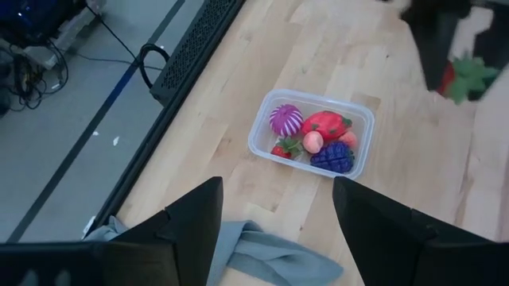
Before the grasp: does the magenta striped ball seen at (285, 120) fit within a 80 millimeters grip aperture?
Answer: Yes.
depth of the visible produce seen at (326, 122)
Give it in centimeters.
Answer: 39.3
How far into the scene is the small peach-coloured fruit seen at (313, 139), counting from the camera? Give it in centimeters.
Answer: 39.0
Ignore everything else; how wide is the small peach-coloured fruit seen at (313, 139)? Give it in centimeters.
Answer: 3.0
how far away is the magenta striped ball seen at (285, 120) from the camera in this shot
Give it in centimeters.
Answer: 41.5
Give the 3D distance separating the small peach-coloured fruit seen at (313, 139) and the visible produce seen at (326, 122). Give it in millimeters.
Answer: 33
